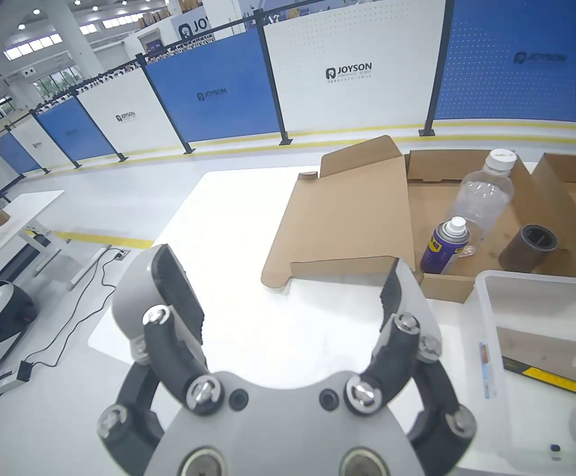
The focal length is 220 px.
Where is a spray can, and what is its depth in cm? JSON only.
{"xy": [451, 235], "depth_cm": 28.5}
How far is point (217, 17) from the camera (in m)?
1.89
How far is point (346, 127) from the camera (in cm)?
228.8
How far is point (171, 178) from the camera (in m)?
2.59
